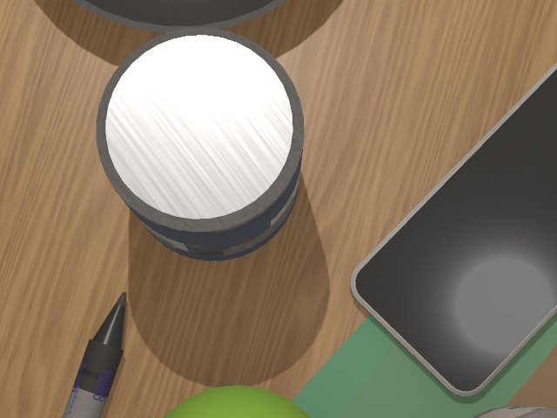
Camera-to-can seen at column 203, row 141 range? Measure in centimeters. -> about 46.0 centimetres
distance camera point column 490, row 379
Measure in centimeters. -> about 54.9 centimetres
Now determine: point column 123, row 77 or point column 322, row 327, which is farther from the camera? -> point column 322, row 327
Farther one, point column 551, row 207 or point column 225, row 153? -> point column 551, row 207
